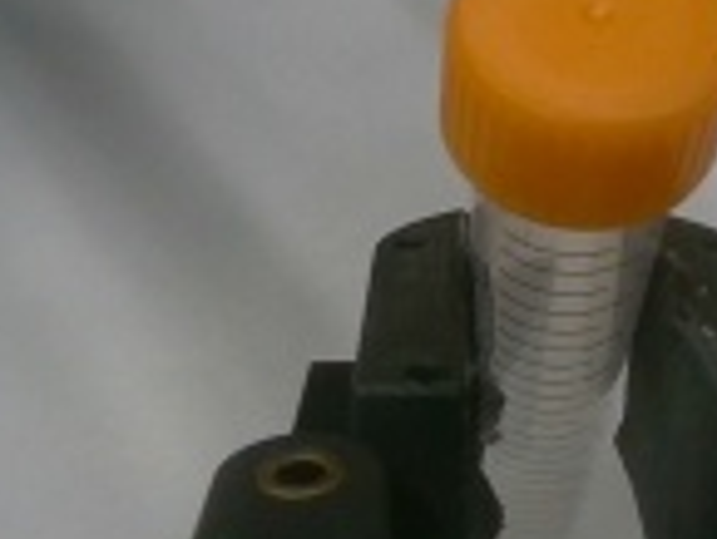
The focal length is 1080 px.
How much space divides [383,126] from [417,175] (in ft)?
0.061

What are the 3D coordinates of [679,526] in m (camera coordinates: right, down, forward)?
(0.026, 0.020, 0.084)

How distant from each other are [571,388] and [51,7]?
24.4 cm

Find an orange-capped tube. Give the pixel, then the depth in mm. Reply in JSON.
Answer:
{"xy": [585, 220], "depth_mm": 68}

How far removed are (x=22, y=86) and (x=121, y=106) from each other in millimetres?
27

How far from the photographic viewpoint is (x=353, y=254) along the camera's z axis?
25.1cm

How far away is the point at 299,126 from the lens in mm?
273

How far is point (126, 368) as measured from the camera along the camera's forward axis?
23.6 centimetres

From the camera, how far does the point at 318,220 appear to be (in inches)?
10.11

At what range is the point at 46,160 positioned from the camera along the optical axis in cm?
27.0

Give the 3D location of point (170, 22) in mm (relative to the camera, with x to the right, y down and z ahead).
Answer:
(-50, -67, 295)

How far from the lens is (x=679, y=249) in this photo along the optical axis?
8.9 centimetres

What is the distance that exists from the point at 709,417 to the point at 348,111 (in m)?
0.208

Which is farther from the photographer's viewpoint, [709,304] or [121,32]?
[121,32]

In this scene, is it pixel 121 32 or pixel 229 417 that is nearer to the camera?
pixel 229 417

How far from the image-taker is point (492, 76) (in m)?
0.064

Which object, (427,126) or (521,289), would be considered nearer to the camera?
(521,289)

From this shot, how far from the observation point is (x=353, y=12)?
0.296 m
